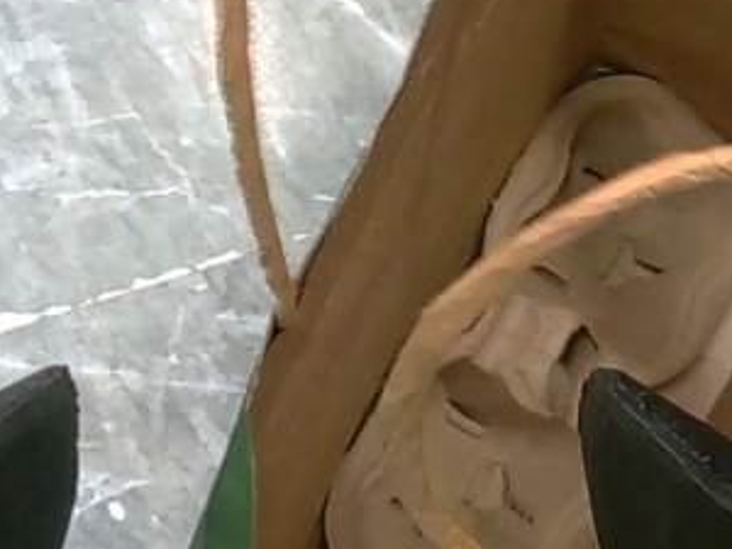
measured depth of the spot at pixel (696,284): 38.7 cm.
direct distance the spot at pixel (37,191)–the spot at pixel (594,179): 22.0 cm.
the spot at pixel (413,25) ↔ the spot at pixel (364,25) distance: 2.1 cm.
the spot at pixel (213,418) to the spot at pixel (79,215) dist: 9.8 cm.
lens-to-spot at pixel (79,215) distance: 38.2 cm.
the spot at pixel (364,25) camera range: 40.0 cm.
